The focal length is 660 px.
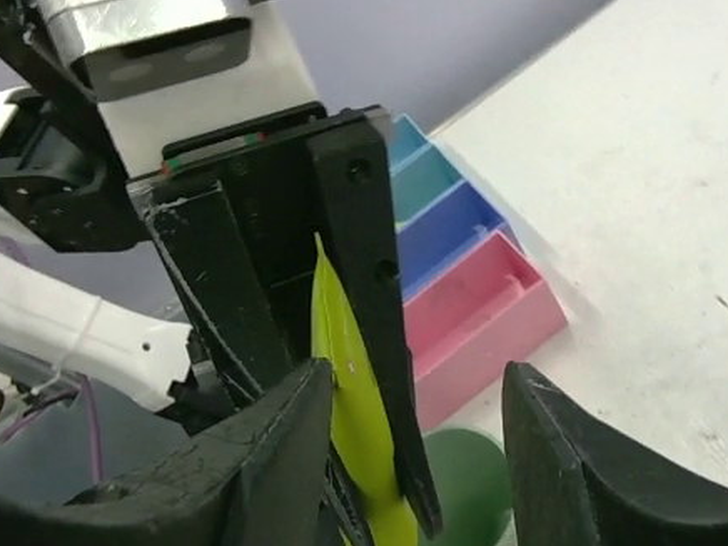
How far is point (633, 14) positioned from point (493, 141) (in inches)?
8.66

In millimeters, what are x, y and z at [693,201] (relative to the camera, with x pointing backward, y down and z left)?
(-560, -64, -293)

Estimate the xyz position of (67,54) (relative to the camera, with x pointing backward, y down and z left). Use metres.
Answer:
(-0.148, -0.047, 0.063)

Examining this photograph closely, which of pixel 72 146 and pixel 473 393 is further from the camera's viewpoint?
pixel 473 393

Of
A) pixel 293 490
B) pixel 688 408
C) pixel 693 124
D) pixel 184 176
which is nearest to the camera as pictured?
pixel 293 490

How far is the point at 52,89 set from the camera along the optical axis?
257 millimetres

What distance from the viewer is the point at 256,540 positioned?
0.278ft

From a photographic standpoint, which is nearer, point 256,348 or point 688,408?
point 256,348

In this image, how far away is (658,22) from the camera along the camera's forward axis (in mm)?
703

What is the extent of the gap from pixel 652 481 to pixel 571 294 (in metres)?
0.521

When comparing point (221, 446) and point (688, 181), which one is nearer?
point (221, 446)

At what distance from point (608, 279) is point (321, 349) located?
443mm

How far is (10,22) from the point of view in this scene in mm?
222

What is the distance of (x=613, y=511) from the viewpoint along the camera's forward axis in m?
0.063

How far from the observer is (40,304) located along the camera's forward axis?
1.633ft

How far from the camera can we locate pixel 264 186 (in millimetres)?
191

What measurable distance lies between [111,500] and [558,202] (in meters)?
0.615

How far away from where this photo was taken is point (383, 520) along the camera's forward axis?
0.194 metres

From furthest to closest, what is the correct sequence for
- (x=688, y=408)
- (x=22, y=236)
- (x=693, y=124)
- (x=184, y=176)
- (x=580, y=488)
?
(x=693, y=124), (x=688, y=408), (x=22, y=236), (x=184, y=176), (x=580, y=488)

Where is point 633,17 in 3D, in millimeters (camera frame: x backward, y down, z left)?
(-729, -292, -308)

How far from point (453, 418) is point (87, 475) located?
0.446 meters

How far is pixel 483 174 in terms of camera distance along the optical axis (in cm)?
71.5

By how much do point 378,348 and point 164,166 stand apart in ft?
0.260
